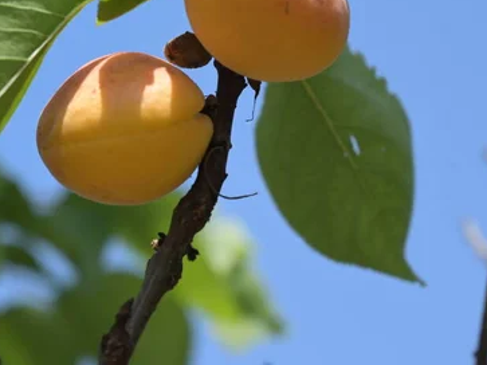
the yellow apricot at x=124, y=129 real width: 1.7 in
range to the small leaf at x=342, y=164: 16.8 in
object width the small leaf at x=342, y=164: 1.7 in
